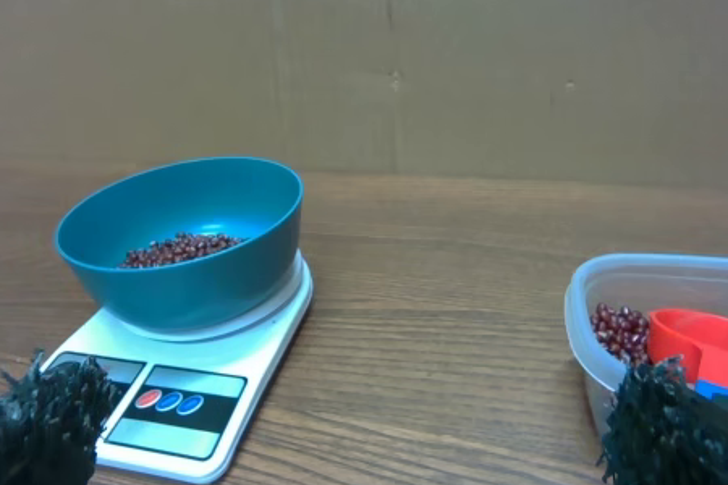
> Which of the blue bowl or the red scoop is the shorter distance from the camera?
The red scoop
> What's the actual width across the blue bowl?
13.4 cm
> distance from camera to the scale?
32.8 cm
